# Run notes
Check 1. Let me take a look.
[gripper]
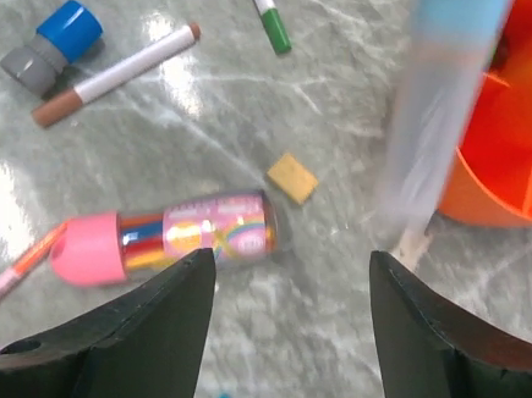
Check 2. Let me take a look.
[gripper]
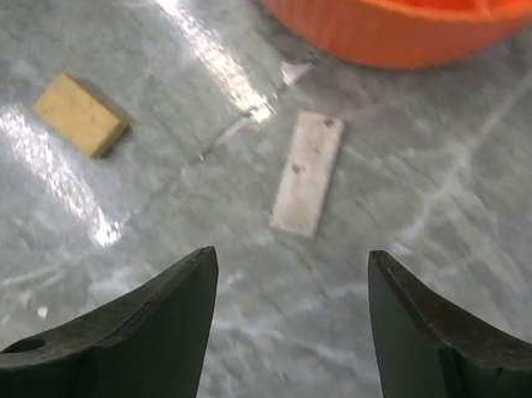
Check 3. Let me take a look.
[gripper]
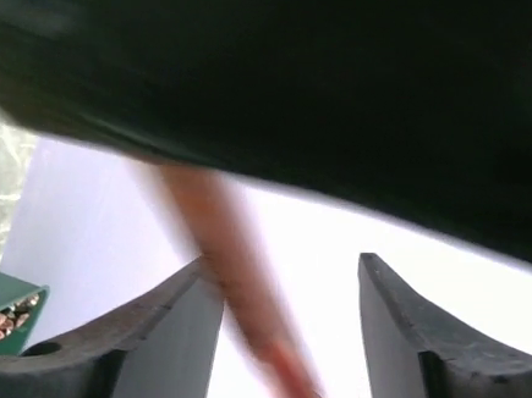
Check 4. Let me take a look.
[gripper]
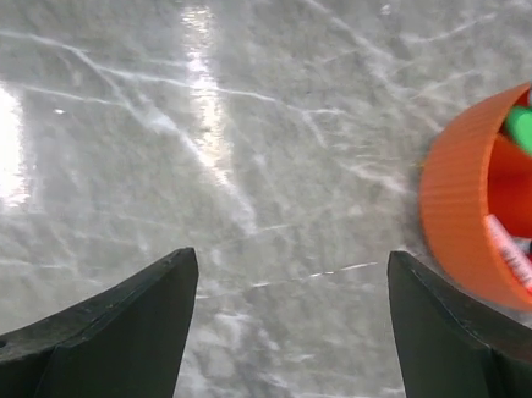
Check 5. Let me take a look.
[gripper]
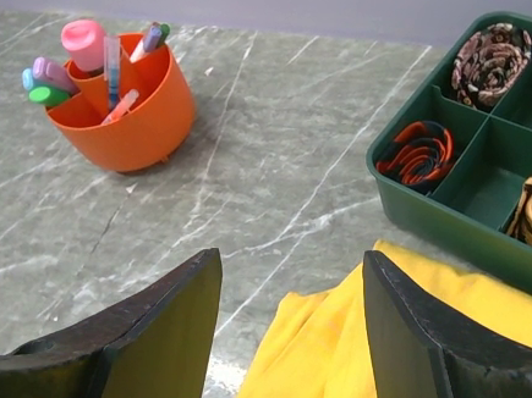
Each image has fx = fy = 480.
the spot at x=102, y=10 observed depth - 0.803 m
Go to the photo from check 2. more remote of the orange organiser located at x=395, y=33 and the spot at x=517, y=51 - the spot at x=517, y=51
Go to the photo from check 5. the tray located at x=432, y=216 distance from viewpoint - 0.378 m
